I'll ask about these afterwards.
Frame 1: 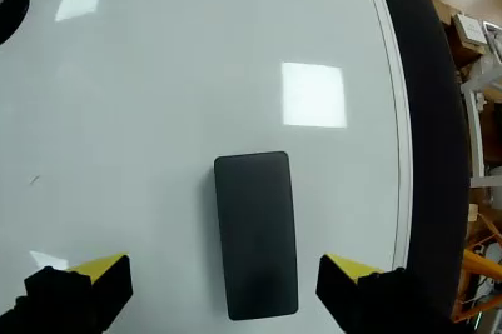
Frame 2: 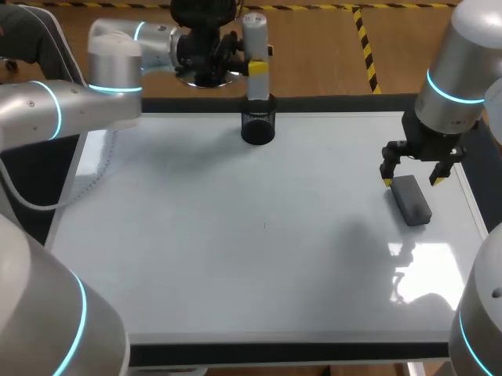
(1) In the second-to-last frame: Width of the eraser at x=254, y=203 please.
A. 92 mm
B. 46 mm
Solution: B. 46 mm
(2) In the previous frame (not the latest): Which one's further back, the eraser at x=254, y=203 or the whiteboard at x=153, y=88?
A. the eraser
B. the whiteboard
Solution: B. the whiteboard
